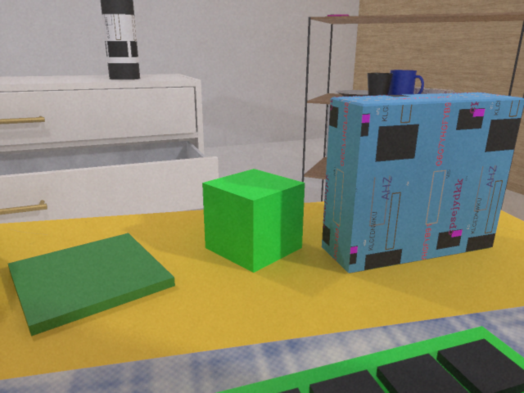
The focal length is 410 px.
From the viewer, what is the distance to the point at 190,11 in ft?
9.512

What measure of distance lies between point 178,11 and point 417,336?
3.109 metres

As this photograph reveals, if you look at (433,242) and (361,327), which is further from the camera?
(433,242)

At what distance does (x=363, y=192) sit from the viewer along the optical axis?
170mm

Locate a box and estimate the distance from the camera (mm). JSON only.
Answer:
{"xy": [416, 175], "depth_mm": 176}

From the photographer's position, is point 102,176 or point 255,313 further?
point 102,176

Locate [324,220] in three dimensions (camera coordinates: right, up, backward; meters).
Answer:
(0.030, -0.012, -0.198)

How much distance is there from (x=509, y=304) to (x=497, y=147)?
0.069 m

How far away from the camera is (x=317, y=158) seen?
295.8cm

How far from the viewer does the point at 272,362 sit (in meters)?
0.130

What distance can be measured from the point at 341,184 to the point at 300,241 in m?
0.040

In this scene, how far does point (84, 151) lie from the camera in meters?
1.048

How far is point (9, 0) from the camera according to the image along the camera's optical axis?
2.502 metres

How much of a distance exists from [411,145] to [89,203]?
76.5 centimetres

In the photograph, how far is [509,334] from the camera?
0.471 ft

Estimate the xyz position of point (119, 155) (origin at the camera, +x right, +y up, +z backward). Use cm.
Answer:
(-37.7, 10.7, -108.3)

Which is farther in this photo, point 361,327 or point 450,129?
point 450,129

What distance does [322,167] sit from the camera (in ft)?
5.506
